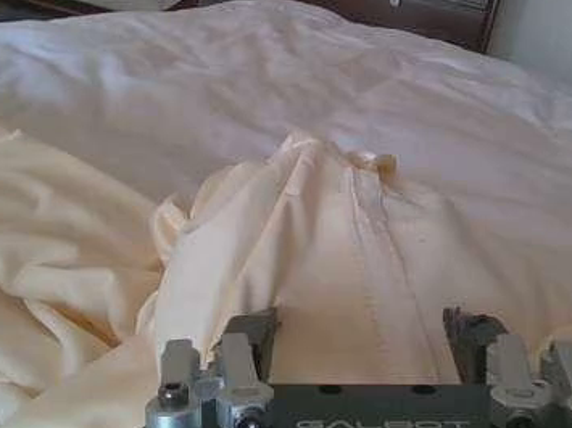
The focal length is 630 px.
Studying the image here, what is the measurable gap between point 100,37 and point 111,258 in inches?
23.32

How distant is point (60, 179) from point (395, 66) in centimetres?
82.3

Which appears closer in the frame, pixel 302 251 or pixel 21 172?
pixel 302 251

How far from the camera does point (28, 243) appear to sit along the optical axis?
0.35 meters

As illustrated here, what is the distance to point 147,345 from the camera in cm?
27.0

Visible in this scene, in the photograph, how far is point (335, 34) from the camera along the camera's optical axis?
1.39 metres

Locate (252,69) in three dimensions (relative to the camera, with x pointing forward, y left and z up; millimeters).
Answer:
(871, 46, 200)

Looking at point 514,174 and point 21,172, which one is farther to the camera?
point 514,174

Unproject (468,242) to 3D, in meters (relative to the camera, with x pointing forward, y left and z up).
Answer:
(0.269, -0.079, -0.012)

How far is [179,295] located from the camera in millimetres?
251

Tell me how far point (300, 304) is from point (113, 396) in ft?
0.26

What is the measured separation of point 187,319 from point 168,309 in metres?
0.01

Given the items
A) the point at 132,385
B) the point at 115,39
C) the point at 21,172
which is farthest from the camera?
the point at 115,39

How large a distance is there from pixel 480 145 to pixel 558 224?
216mm

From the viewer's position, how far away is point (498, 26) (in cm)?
330.5

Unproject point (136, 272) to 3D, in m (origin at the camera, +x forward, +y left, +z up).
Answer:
(0.340, 0.078, -0.031)

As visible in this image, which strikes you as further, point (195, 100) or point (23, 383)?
point (195, 100)

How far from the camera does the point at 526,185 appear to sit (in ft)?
2.06

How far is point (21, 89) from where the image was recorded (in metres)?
0.64

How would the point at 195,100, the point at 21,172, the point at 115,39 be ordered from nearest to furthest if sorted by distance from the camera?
the point at 21,172, the point at 195,100, the point at 115,39

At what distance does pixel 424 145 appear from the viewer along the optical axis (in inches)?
27.34

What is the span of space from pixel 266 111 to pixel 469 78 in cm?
66.0

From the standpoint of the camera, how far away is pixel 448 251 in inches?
10.16
